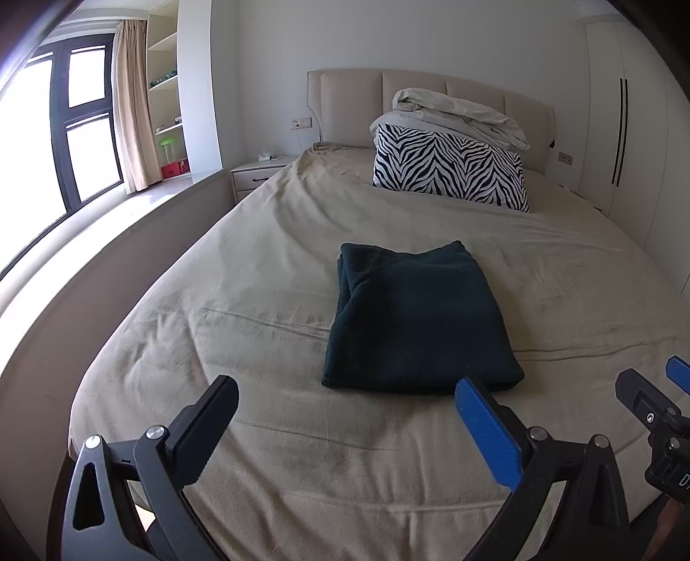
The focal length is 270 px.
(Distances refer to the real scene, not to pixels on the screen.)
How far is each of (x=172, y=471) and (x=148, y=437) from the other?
0.015 meters

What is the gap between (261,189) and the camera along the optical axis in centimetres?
87.8

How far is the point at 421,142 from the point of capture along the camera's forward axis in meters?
0.802

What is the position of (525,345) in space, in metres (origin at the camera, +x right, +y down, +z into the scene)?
(0.253, 0.065, 0.304)

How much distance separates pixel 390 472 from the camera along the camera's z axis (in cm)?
19.9

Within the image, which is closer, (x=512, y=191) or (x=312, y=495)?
(x=312, y=495)

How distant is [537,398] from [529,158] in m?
2.177

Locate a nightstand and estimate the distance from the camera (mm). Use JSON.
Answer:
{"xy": [255, 173], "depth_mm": 1697}

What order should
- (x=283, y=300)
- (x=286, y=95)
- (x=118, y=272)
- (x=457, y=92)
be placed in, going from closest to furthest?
1. (x=283, y=300)
2. (x=118, y=272)
3. (x=457, y=92)
4. (x=286, y=95)

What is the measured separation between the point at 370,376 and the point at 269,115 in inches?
89.46

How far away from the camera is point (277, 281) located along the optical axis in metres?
0.419

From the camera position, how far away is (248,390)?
0.867 feet

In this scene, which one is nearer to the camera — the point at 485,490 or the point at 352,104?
the point at 485,490

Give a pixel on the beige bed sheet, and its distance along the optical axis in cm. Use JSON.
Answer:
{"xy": [242, 345], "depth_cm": 31.4}

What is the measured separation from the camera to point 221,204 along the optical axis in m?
1.698

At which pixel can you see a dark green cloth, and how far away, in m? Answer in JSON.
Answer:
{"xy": [414, 319], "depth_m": 0.303}

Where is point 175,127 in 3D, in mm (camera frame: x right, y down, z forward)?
(-1453, -1465, 1557)

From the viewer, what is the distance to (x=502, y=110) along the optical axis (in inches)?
51.76

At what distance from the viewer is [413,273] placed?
370 millimetres

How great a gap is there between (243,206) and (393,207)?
1.455 ft
